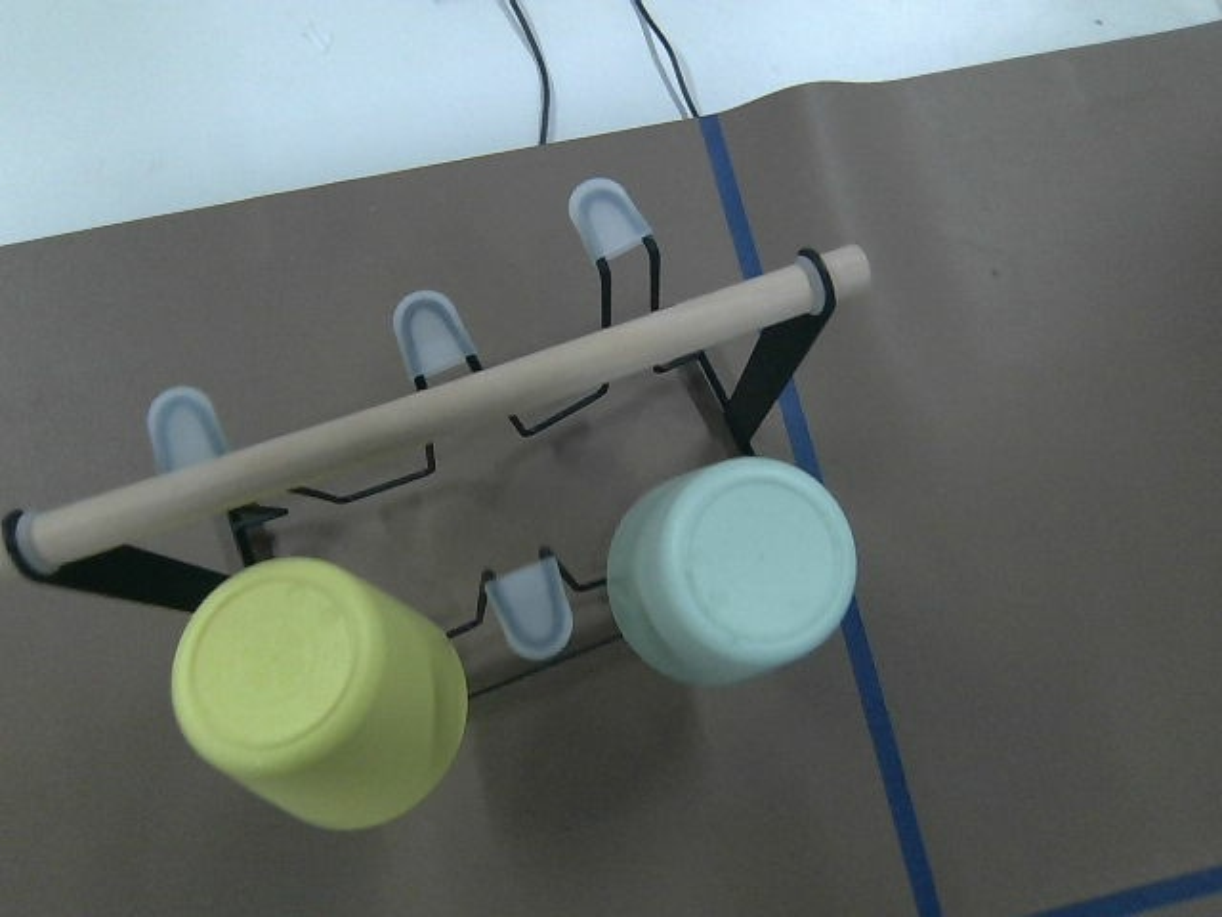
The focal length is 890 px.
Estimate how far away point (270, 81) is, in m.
0.578
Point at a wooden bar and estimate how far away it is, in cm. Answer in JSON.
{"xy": [438, 409], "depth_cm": 23.8}
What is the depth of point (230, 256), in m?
0.440
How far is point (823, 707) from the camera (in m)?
0.396
